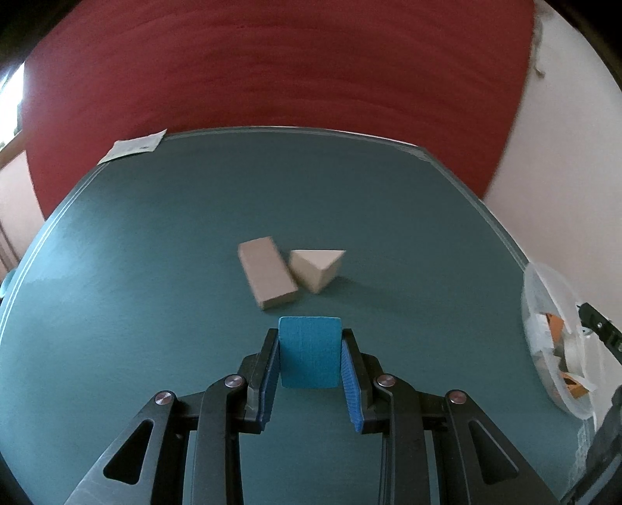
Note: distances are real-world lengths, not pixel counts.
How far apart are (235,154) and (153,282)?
257 mm

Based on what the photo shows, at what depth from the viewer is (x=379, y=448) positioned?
0.113 meters

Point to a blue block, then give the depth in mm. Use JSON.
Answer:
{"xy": [309, 352], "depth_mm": 105}

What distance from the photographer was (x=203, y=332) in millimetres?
148

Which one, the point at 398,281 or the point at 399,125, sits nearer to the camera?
the point at 398,281

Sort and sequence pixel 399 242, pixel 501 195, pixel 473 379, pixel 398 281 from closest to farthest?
pixel 473 379, pixel 398 281, pixel 399 242, pixel 501 195

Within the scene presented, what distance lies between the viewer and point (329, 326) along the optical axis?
107mm

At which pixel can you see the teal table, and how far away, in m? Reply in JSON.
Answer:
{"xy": [136, 272], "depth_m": 0.169}

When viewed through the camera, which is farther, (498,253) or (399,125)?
(399,125)

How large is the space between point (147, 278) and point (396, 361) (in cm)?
20.5

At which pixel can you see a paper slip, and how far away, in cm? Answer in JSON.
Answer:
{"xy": [134, 150], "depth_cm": 33.0}

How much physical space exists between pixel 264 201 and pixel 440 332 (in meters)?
0.219

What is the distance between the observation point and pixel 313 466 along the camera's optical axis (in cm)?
10.3

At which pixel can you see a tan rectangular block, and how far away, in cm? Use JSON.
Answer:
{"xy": [267, 277], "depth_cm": 16.9}

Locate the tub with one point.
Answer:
[544,311]

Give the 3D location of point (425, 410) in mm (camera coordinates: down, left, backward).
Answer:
(46, -38, -63)

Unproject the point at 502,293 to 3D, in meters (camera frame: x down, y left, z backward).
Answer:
(0.026, -0.224, -0.214)

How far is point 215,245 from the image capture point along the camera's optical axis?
201mm

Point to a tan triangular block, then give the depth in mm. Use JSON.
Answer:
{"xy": [319, 268], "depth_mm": 159}

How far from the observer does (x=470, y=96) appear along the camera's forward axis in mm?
462

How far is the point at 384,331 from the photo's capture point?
0.168 meters

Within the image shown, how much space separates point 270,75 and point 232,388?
0.570 m

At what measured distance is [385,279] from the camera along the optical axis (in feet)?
0.661
